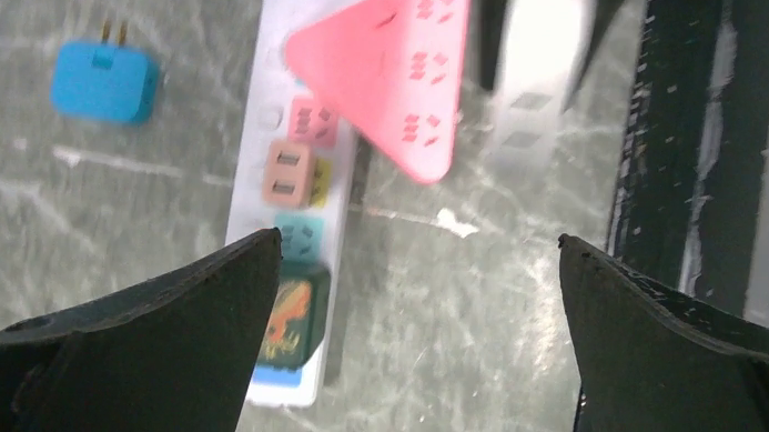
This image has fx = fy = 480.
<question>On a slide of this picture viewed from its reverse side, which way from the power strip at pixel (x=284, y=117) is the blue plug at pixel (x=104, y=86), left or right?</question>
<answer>right</answer>
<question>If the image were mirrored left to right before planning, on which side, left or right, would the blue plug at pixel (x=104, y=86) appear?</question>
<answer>right</answer>
